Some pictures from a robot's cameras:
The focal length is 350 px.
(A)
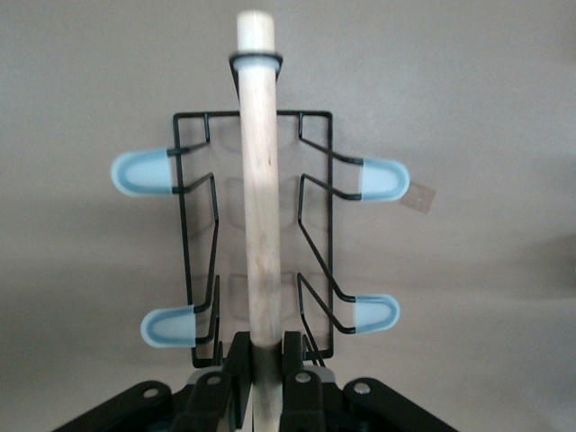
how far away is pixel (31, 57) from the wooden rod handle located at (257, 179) About 26.6 cm
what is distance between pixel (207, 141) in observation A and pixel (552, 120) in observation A About 31.4 cm
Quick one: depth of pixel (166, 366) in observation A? About 33.1 cm
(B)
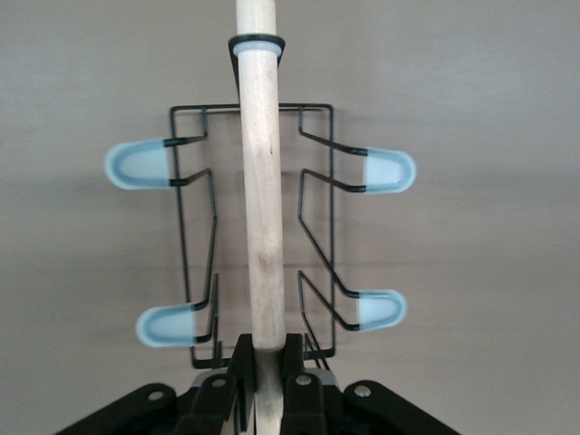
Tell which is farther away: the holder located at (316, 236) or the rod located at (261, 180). The holder
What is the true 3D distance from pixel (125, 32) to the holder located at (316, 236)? About 23.8 cm
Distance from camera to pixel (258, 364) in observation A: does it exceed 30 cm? No
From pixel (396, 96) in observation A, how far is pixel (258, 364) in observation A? About 25.4 cm
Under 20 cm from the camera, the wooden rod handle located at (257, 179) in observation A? Yes
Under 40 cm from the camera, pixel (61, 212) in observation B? Yes
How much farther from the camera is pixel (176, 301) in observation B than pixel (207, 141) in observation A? 4.8 cm
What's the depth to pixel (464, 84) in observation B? About 30.0 cm
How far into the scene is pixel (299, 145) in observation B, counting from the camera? About 31.0 cm
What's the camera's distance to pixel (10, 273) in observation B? About 33.3 cm
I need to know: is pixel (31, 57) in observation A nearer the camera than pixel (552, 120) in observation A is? Yes
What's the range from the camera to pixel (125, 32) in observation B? About 28.6 cm
